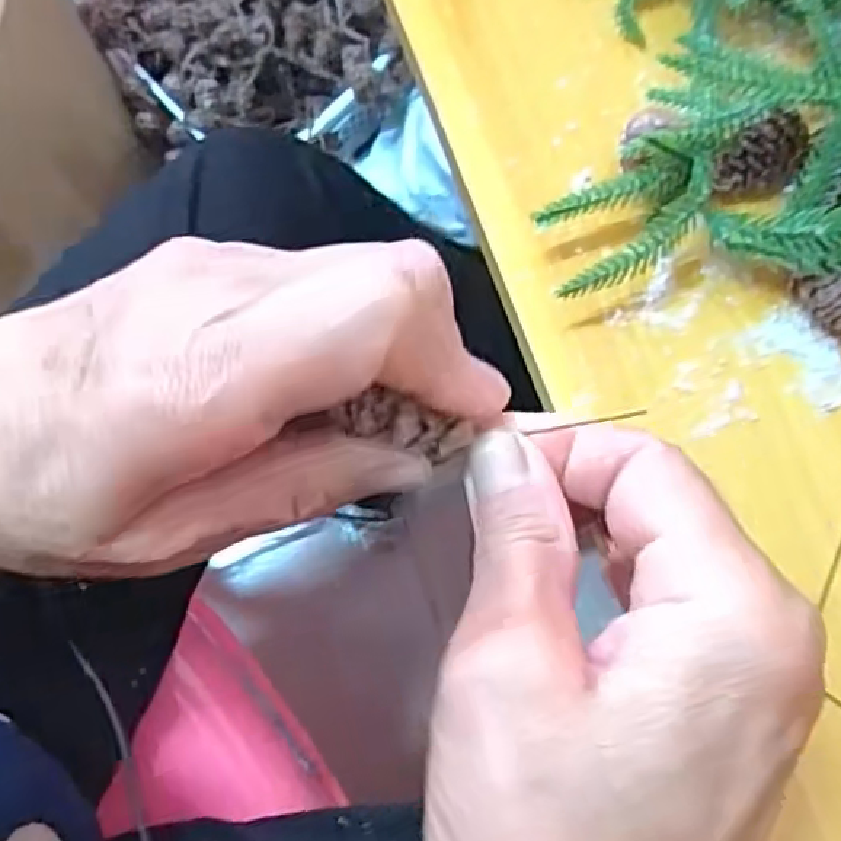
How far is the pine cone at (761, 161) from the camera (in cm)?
29.5
